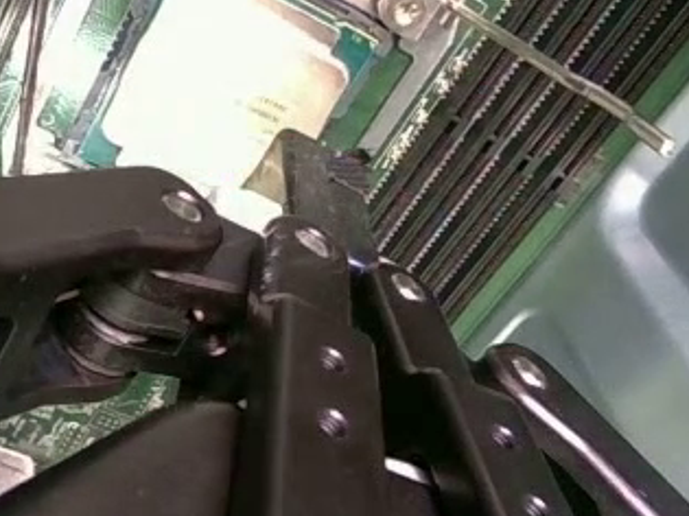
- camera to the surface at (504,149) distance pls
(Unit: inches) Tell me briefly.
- Approximately 8.1 inches.
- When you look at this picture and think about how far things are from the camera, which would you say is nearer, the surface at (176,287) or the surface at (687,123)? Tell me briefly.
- Going with the surface at (176,287).
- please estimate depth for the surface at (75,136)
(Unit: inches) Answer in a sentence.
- It's 7.2 inches away.
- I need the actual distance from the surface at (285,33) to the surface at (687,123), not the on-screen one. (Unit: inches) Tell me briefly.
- About 3.7 inches.
